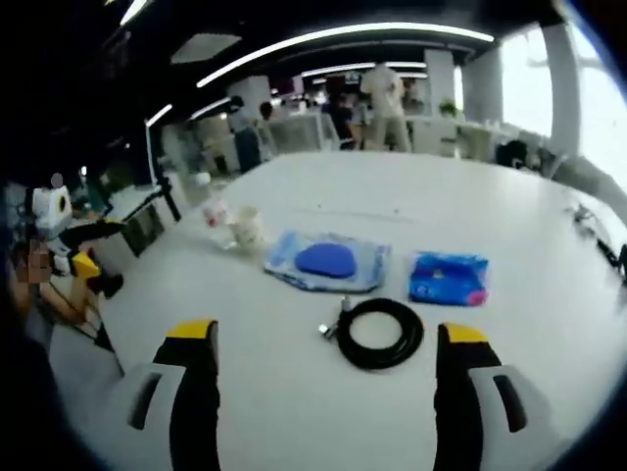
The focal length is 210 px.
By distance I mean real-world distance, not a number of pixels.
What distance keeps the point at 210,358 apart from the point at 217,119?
6291 mm

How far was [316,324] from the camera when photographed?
0.885 ft

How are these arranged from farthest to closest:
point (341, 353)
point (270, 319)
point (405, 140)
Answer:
point (405, 140), point (270, 319), point (341, 353)

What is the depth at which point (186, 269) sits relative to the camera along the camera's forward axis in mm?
403

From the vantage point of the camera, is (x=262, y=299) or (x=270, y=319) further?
(x=262, y=299)

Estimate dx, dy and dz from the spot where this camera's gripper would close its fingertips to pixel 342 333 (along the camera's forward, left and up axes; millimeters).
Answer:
(113, -13, -69)

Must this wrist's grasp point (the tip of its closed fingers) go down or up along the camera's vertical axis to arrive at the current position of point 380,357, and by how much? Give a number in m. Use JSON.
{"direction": "down", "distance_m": 0.089}

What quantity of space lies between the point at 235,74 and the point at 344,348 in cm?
637.7

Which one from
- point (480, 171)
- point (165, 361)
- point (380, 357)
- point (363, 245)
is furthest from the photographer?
point (480, 171)

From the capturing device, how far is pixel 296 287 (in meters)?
0.331

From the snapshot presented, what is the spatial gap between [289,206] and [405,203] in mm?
311

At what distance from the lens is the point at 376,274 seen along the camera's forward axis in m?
0.305

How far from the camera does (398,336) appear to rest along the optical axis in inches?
9.25

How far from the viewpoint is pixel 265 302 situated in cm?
31.1

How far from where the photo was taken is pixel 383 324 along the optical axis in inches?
10.00

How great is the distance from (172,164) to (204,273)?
5.792m

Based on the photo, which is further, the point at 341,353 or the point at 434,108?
the point at 434,108

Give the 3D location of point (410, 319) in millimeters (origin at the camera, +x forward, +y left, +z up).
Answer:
(242, -117, -112)

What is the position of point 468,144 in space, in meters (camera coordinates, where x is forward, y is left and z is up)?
(2.657, -2.481, 1.524)

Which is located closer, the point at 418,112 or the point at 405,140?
the point at 405,140

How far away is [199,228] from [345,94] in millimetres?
3133

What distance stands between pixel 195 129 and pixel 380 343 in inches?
251.40

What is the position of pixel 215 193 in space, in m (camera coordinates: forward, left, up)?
(0.390, 0.226, 0.085)

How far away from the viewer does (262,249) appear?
427 mm

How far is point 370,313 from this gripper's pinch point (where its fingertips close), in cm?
16.4

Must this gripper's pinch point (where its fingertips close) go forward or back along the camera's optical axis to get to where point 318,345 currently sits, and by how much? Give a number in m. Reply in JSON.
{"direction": "forward", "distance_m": 0.115}

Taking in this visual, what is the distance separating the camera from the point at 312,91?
4633mm
